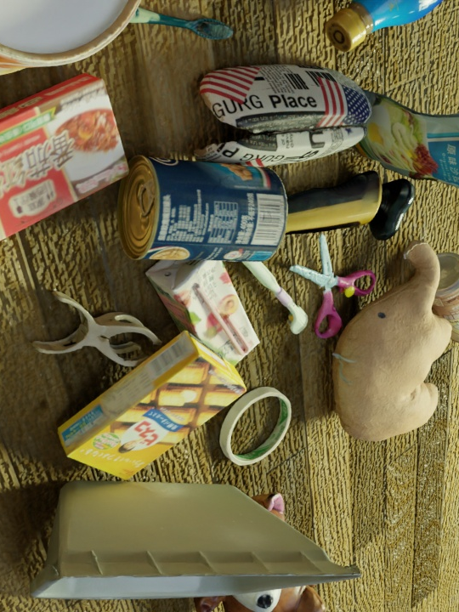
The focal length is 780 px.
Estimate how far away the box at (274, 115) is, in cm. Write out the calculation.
Opposite edges: (205, 104), (371, 104)
True size ≈ 13.3 cm
Size in the image = 371 − 205 = 166 px
Distance = focal length × true size / size in the image = 780 × 13.3 / 166 = 62.5 cm
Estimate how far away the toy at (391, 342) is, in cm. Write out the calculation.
Opposite edges: (414, 242), (372, 442)
True size ≈ 21.7 cm
Size in the image = √((414 − 372)² + (442 − 242)²) = 204 px
Distance = focal length × true size / size in the image = 780 × 21.7 / 204 = 83.0 cm
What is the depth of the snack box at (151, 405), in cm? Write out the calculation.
Opposite edges: (80, 462), (218, 356)
True size ≈ 14.5 cm
Size in the image = √((218 − 80)² + (462 − 356)²) = 174 px
Distance = focal length × true size / size in the image = 780 × 14.5 / 174 = 65.0 cm
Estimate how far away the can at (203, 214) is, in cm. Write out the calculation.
Opposite edges: (118, 208), (288, 210)
True size ≈ 12.8 cm
Size in the image = √((288 − 118)² + (210 − 208)²) = 170 px
Distance = focal length × true size / size in the image = 780 × 12.8 / 170 = 58.7 cm
